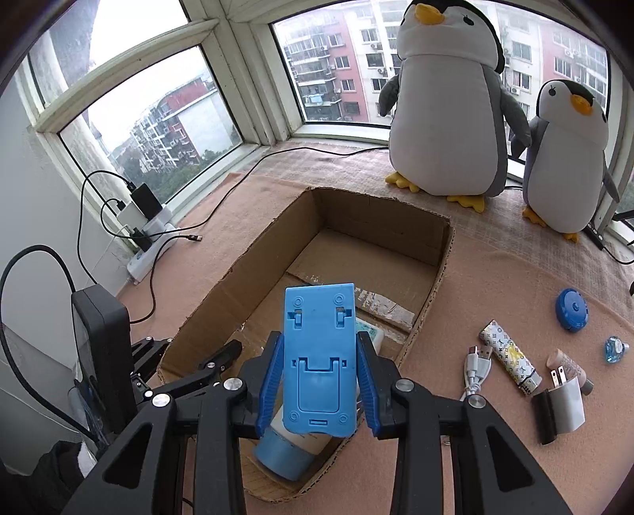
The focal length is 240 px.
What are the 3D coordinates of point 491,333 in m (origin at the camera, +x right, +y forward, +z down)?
(0.155, 0.174, 0.052)

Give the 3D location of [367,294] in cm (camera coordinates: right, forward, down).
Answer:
(4.8, 23.7, 1.9)

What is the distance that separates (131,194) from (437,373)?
1.694ft

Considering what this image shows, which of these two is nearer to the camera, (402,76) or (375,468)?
(375,468)

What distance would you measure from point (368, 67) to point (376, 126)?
13.3cm

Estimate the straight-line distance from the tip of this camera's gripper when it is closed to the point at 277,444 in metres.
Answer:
0.094

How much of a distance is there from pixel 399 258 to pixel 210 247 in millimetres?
278

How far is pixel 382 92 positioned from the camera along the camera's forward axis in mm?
279

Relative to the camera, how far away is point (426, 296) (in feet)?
0.712

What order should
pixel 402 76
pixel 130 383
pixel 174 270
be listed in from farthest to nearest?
pixel 174 270
pixel 402 76
pixel 130 383

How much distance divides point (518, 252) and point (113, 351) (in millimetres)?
379

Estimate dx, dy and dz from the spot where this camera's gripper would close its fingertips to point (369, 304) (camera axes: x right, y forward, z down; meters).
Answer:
(0.048, 0.101, -0.009)

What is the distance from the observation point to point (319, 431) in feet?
0.324

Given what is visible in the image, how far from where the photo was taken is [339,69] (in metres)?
0.360

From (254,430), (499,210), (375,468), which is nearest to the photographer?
(254,430)

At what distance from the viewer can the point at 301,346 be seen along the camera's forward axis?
11.5cm

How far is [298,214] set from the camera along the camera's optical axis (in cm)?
26.5

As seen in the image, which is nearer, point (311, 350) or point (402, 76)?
point (311, 350)

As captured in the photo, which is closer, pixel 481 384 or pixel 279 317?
pixel 481 384

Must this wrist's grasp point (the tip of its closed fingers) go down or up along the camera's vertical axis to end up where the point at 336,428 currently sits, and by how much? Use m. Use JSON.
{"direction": "down", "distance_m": 0.035}

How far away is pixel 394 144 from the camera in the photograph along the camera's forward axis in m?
0.296

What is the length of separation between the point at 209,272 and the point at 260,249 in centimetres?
12.7

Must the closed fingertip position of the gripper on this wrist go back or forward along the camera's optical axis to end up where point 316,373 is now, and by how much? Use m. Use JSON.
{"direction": "back", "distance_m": 0.020}

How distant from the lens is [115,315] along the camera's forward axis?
94 millimetres

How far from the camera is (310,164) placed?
1.417 feet

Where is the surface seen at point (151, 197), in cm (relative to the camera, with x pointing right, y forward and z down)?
(-30.6, 35.7, -14.3)

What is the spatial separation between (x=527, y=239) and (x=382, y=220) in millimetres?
202
